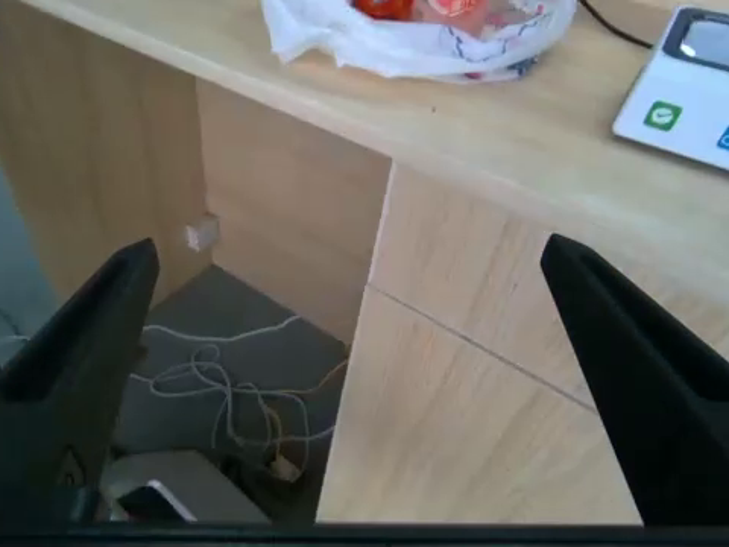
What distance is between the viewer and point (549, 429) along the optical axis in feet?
1.562

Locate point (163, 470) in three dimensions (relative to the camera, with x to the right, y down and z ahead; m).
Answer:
(-0.422, 0.414, 1.002)

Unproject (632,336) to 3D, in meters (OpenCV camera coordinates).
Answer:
(0.048, 0.011, 0.095)

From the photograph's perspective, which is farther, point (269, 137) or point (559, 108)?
point (269, 137)

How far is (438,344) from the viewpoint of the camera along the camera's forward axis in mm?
481

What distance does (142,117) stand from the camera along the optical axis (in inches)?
40.73

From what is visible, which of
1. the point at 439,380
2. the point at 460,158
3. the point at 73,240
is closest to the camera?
the point at 460,158

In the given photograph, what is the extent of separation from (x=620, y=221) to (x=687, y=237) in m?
0.035

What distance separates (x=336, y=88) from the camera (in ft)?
1.265

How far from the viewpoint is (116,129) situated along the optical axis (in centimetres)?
99.4

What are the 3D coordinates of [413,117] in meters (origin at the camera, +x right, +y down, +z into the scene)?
(0.035, -0.112, 0.362)

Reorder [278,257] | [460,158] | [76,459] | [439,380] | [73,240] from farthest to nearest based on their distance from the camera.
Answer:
[278,257]
[73,240]
[439,380]
[460,158]
[76,459]

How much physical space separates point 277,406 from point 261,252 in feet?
1.348

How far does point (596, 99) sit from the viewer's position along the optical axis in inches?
15.65

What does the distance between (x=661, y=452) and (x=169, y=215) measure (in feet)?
4.224

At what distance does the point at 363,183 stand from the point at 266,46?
1.916ft

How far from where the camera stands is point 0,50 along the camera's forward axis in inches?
29.51

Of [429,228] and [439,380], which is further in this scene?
[439,380]

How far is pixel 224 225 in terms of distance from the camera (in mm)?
1366

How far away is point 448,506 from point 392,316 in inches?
11.29

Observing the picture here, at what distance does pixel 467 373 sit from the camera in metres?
0.487

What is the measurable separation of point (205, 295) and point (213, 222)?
21.5 cm

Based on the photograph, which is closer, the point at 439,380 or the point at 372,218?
the point at 439,380
